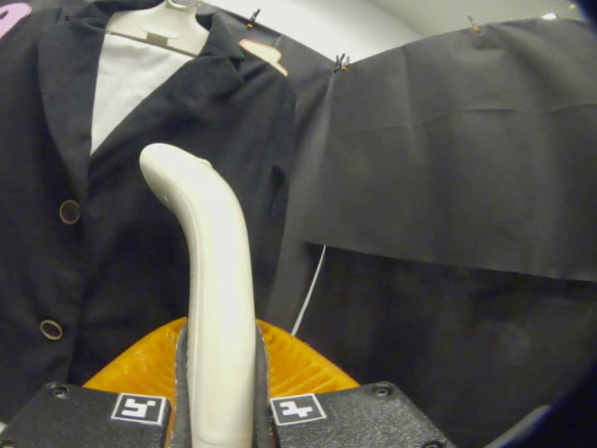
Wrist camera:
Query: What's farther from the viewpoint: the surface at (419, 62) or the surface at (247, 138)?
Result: the surface at (419, 62)
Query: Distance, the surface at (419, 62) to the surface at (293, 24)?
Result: 543mm
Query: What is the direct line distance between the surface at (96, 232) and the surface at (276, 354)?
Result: 194mm
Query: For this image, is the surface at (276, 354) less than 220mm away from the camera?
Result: yep
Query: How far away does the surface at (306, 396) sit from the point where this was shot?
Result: 68mm
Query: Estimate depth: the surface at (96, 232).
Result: 198mm
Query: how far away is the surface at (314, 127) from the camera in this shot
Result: 908mm
